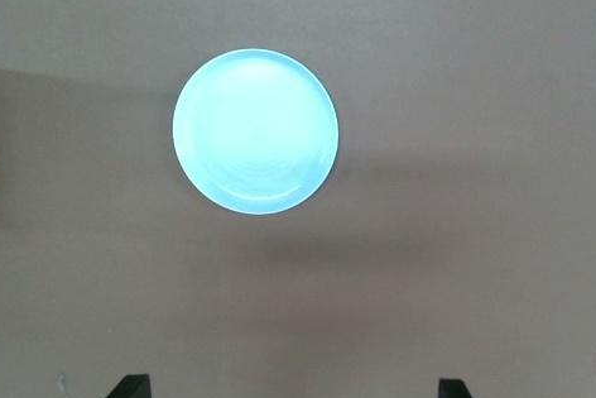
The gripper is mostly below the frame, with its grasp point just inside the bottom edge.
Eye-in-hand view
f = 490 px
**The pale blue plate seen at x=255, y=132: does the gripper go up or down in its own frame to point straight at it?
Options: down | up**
up

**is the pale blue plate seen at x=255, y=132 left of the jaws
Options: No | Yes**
Yes

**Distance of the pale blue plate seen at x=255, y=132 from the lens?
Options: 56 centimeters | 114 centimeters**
56 centimeters

